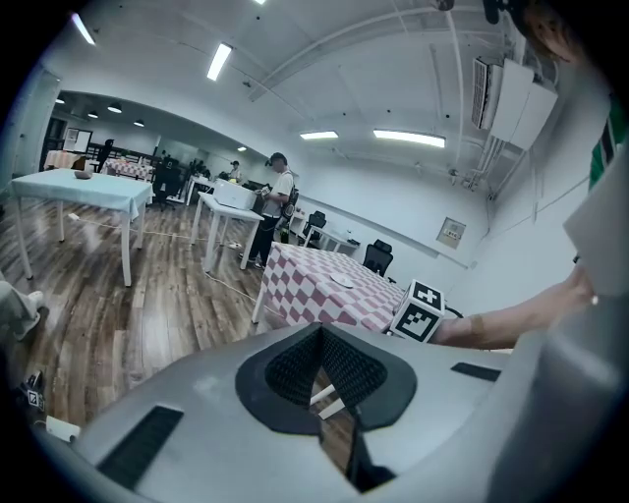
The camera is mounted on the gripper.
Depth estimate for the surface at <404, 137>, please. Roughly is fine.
That's 179 centimetres.
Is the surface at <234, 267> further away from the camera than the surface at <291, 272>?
Yep.
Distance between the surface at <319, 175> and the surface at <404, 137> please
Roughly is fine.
310 centimetres
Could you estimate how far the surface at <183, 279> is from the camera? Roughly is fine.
I'd say 116 centimetres.
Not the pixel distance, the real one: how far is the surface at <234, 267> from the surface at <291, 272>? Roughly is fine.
About 134 centimetres, straight-line.
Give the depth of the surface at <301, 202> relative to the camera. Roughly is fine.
The surface at <301, 202> sits about 504 centimetres away.
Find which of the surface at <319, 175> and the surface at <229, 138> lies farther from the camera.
The surface at <319, 175> is more distant.
